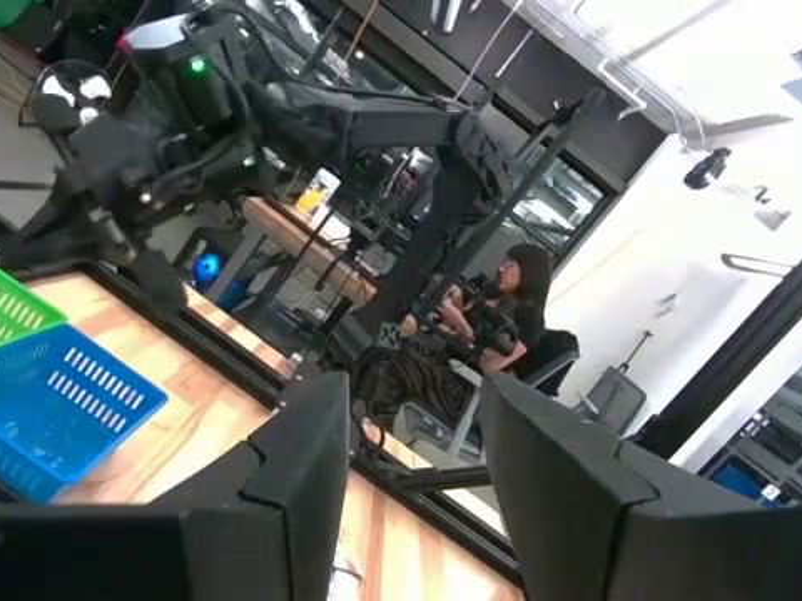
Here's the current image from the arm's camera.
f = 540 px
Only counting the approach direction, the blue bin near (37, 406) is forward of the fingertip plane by 0.290 meters.
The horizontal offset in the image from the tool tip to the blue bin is 0.284 meters left.
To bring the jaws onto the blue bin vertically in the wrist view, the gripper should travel 0.173 meters down.
